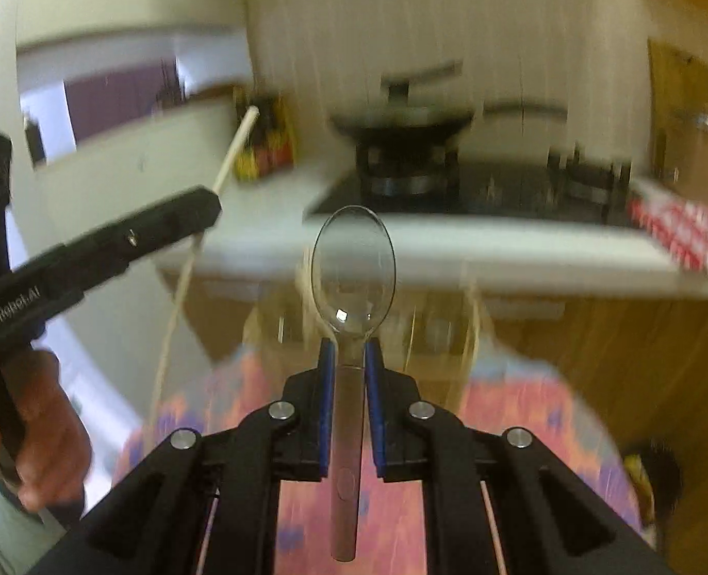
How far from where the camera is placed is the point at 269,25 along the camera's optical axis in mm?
716

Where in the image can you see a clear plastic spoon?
[354, 269]

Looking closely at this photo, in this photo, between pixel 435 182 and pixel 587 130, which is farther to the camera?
pixel 587 130

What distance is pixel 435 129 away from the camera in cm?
49.6

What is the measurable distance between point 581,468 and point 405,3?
3.421 ft

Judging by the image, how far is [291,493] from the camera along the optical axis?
26.6 cm

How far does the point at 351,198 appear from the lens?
57.6 cm

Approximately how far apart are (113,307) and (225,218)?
0.303 meters

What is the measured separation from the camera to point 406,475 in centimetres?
6.9

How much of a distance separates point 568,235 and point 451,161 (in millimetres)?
321

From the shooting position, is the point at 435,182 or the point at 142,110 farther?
the point at 142,110

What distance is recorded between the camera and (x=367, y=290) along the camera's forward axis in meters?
0.146

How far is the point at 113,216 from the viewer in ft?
1.567

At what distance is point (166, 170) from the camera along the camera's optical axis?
1.939ft

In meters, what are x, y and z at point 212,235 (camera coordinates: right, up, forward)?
(-0.263, 0.095, 0.540)

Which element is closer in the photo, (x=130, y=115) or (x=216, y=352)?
(x=216, y=352)

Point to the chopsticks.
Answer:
[230, 162]

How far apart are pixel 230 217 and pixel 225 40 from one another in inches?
27.70

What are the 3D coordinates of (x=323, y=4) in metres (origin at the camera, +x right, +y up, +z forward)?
(-0.090, 0.827, 0.648)
